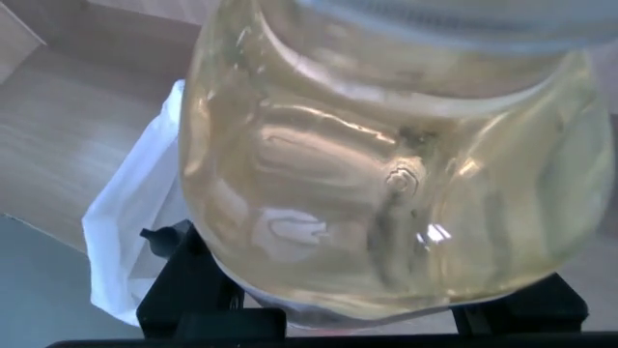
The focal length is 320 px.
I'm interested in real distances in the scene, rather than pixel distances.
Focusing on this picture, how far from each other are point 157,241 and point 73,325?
113.9 cm

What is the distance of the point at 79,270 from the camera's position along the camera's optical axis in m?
1.22

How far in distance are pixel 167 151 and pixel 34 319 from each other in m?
1.16

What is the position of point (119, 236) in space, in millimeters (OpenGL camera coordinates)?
(-252, -85, -419)

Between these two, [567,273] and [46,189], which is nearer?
[567,273]

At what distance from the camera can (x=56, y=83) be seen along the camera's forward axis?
64.5 cm

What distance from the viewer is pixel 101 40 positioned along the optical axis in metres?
0.70

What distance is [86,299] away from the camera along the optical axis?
3.792ft

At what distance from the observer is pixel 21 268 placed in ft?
4.06

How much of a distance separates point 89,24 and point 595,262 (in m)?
1.05

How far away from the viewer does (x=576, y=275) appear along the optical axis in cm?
39.8

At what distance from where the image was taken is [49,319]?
112.6 cm

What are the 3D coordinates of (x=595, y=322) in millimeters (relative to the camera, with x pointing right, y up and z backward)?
(338, -176, -370)

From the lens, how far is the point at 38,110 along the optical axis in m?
0.61

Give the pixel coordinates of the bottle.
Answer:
(386, 174)

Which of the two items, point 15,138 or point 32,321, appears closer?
point 15,138

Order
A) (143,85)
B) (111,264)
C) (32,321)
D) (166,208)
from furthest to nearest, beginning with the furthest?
(32,321), (143,85), (166,208), (111,264)

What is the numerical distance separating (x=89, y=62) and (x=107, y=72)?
0.06 meters
